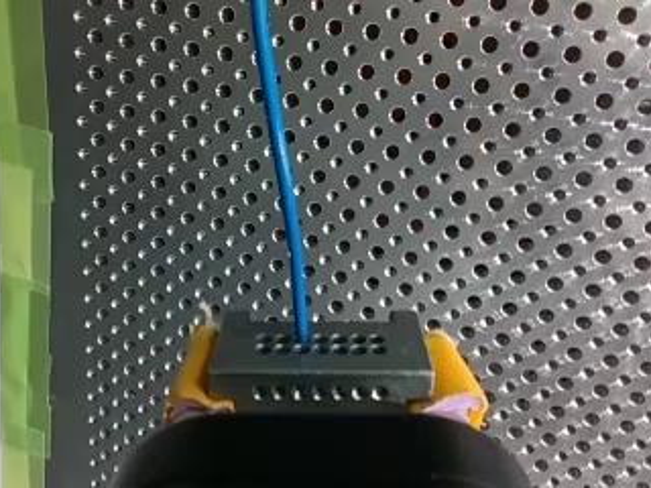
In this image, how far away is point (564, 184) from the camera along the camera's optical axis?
32.9 centimetres

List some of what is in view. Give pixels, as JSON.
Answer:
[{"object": "dark connector", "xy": [322, 356]}, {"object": "blue cable", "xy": [281, 184]}]

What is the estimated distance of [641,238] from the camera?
0.330 metres

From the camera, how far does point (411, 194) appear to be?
34.8 cm

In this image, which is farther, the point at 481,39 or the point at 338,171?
the point at 338,171

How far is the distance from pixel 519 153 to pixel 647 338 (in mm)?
128

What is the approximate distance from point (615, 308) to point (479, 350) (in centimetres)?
7.8

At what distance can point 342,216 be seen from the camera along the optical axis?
0.364 meters

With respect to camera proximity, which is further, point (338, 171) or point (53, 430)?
point (53, 430)

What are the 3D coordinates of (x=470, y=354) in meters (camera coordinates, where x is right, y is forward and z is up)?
(0.088, 0.372, -0.067)

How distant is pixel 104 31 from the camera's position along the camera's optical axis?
356 millimetres

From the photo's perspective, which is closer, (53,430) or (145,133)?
(145,133)

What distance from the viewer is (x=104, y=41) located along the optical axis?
1.175 ft

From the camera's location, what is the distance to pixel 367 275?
1.213 ft

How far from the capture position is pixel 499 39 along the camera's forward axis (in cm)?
31.4

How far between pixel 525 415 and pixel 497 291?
0.272ft

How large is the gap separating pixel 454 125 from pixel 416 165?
0.097ft

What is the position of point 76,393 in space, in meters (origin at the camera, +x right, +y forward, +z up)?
(-0.185, 0.449, -0.111)
